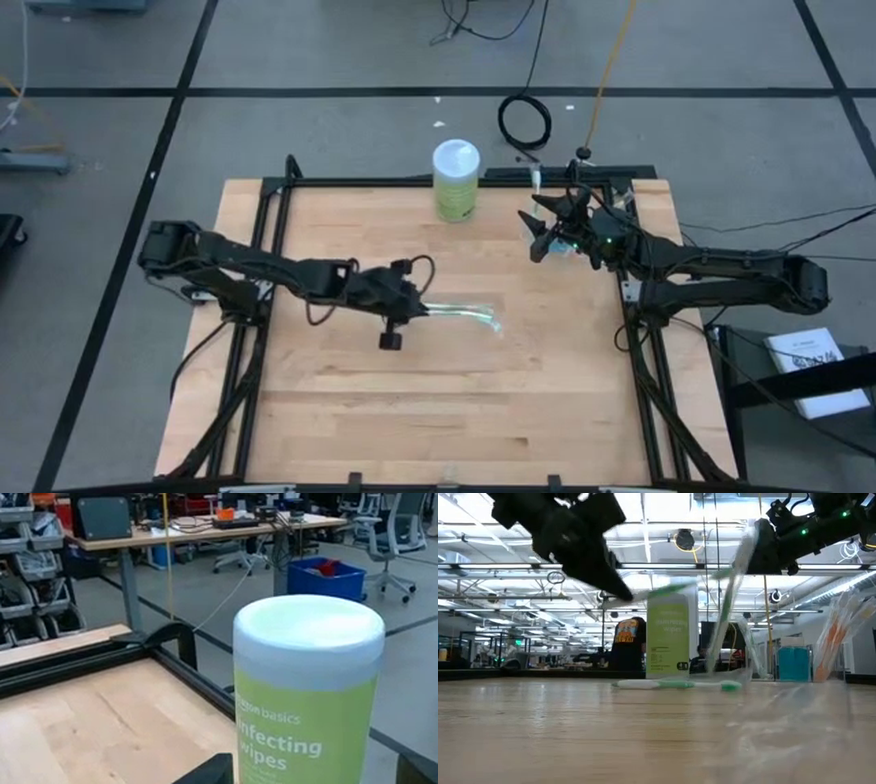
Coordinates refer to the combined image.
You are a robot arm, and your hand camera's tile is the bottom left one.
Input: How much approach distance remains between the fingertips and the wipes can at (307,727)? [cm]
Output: 15.0 centimetres
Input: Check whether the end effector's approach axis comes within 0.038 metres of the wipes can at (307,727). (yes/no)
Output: no
